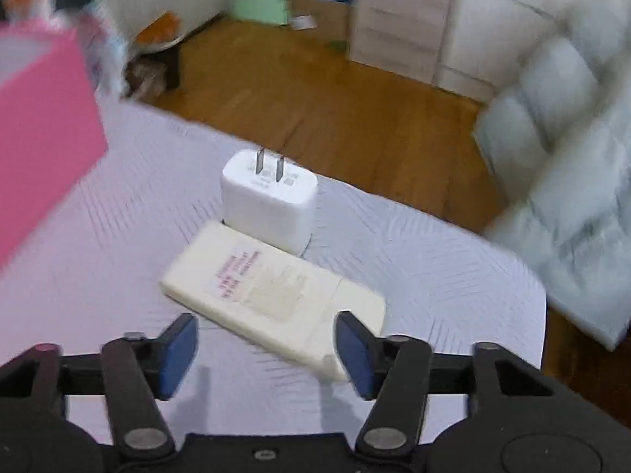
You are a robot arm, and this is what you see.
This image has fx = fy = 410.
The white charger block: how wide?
I'd say 56 mm.
